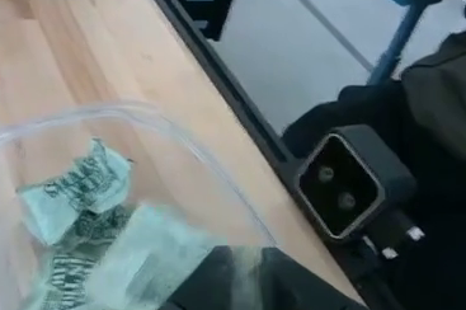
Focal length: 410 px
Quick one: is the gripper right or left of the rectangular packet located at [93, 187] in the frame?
right

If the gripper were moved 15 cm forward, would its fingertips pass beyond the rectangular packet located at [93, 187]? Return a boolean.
true

